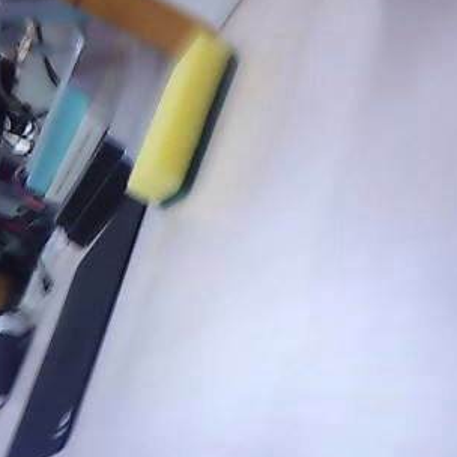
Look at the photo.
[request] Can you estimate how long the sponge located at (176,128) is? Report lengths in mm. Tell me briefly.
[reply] Judging from the image, the sponge located at (176,128) is about 119 mm long.
